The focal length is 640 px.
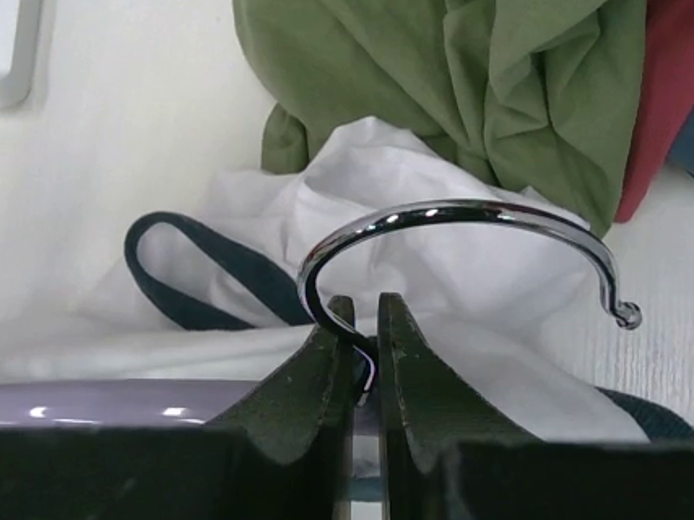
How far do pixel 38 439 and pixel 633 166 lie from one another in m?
0.279

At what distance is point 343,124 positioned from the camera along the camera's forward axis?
31.5 cm

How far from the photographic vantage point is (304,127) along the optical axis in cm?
33.5

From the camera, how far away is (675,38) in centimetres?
23.5

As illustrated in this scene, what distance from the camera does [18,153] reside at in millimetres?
386

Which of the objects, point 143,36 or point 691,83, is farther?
point 143,36

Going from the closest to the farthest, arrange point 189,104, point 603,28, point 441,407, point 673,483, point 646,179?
point 673,483
point 441,407
point 603,28
point 646,179
point 189,104

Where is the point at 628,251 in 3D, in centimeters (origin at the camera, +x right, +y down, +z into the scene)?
(13.8, -0.4, 30.4)

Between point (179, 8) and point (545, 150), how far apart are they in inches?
9.25

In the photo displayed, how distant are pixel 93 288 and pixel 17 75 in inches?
5.45

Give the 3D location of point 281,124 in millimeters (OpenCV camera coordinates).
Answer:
(-34, -73, 339)

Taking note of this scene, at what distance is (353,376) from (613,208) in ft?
0.739

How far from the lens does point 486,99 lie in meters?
0.284

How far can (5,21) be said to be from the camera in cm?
38.0

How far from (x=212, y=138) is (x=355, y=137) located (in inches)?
3.83

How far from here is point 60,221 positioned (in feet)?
1.222

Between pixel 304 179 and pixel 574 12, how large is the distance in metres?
0.141

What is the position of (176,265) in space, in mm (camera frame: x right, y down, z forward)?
(-81, 2, 310)

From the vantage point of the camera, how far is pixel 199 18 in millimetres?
375

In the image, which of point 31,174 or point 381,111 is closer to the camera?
point 381,111

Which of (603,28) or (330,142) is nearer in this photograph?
(603,28)

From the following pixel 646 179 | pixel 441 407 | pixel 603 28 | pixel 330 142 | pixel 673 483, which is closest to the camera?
pixel 673 483

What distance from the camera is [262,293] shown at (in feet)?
0.959
